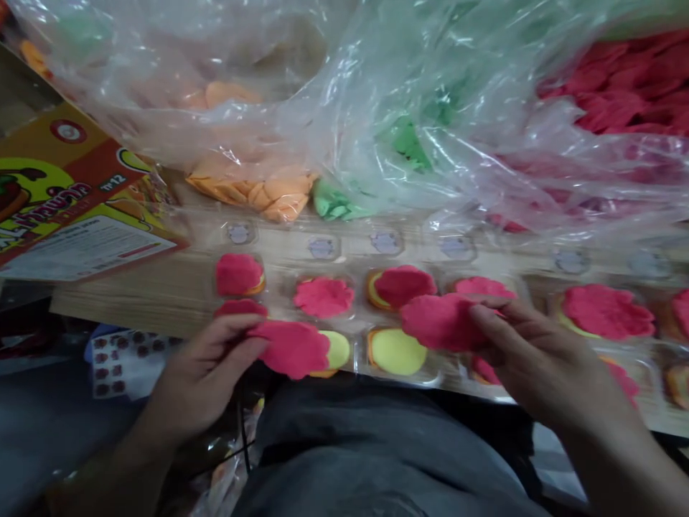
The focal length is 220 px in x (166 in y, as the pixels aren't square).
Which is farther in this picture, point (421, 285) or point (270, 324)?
point (421, 285)

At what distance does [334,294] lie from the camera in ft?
0.873

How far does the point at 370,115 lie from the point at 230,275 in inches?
10.53

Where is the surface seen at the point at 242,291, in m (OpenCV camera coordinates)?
(-0.128, 0.055, 0.261)

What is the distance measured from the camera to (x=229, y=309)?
0.241m

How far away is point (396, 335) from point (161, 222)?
1.063 feet

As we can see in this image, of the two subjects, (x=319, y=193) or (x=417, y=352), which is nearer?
(x=417, y=352)

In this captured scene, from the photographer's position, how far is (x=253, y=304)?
0.248m

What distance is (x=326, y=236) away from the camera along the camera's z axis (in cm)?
32.1

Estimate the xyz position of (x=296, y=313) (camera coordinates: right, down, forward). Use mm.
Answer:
(-58, 87, 263)

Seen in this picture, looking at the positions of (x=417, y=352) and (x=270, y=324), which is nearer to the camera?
(x=270, y=324)

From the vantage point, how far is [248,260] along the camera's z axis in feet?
0.874

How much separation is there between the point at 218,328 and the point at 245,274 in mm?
134

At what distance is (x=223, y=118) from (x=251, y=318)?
292mm

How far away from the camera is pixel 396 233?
1.102 ft

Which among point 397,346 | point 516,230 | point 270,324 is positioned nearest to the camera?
point 270,324

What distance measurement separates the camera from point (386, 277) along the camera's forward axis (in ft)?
0.925

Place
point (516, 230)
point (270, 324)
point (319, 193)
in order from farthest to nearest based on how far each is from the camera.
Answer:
point (516, 230), point (319, 193), point (270, 324)

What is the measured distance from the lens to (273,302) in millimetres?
274

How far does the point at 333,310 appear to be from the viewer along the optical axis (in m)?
0.263

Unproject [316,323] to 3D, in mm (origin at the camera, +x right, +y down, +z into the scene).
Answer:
(-33, 101, 261)

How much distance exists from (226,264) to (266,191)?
138 mm

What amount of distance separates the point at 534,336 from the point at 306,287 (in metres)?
0.194
